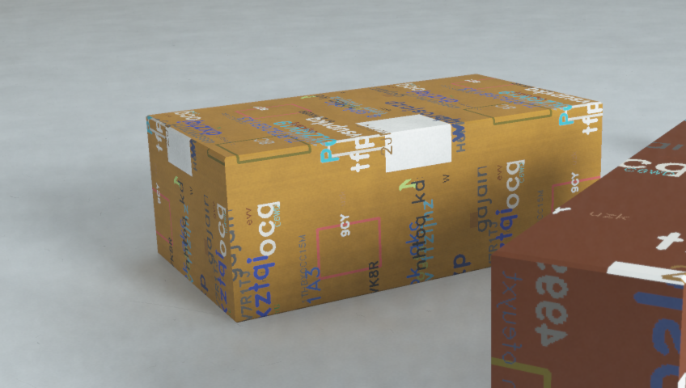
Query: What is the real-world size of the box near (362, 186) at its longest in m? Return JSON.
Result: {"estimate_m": 0.190}
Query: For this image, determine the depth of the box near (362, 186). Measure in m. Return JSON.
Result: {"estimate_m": 0.400}
